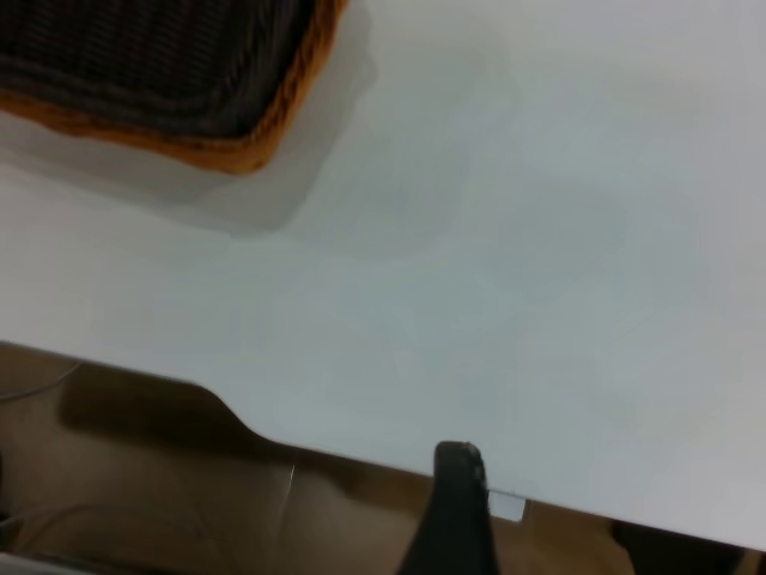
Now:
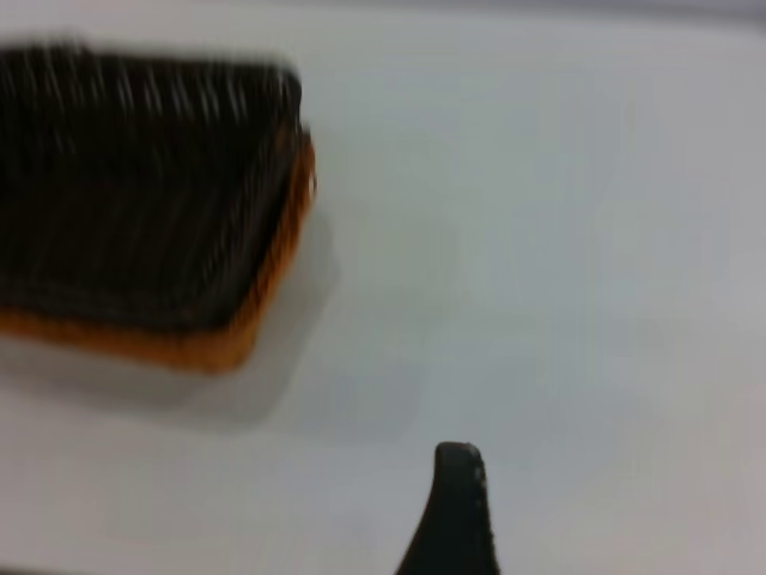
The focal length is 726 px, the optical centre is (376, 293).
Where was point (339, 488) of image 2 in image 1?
[355, 309]
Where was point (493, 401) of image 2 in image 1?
[522, 238]
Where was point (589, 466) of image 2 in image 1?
[609, 313]
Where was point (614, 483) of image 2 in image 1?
[631, 332]
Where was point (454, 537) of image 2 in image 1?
on the gripper
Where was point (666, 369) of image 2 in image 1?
[709, 221]
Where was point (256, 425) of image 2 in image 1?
[275, 238]
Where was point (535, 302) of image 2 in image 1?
[584, 132]
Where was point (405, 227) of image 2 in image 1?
[452, 26]
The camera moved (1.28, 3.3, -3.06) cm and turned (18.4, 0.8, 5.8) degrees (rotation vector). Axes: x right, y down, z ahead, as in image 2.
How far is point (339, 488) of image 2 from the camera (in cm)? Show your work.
Match in image 1: (355, 309)
Lens distortion: small
Corrected for the turn = (355, 309) rotated by (-18.4, -0.8, -5.8) degrees = (357, 555)
Disparity in y = 555 - 488 = 67 px
Pixels from centre = 555 - 293 = 262 px
Depth = (focal length · move down - pixels from centre · move ahead) / disparity = (726 · 3.3 - 262 · (-3.06)) / 67 = (2395.8 - (-801.72)) / 67 = 3197.52 / 67 = 47.7 cm
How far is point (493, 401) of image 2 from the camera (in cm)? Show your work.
Match in image 1: (522, 238)
Lens distortion: small
Corrected for the turn = (522, 238) rotated by (-18.4, -0.8, -5.8) degrees = (520, 460)
Disparity in y = 460 - 401 = 59 px
Pixels from centre = 460 - 293 = 167 px
Depth = (focal length · move down - pixels from centre · move ahead) / disparity = (726 · 3.3 - 167 · (-3.06)) / 59 = (2395.8 - (-511.02)) / 59 = 2906.82 / 59 = 49.3 cm
